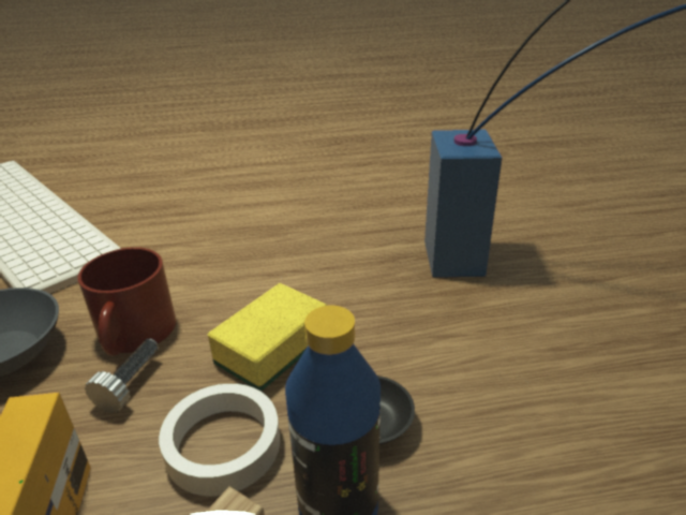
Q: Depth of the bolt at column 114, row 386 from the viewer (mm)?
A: 500
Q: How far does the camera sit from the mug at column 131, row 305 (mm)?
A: 556
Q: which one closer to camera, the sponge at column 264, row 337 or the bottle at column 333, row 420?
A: bottle
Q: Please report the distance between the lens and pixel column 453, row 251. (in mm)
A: 663
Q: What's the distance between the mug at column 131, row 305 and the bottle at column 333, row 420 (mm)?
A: 301
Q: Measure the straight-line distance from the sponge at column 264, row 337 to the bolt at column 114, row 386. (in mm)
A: 139
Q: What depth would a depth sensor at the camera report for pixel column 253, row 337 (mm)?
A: 540
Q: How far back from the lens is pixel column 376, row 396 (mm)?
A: 355
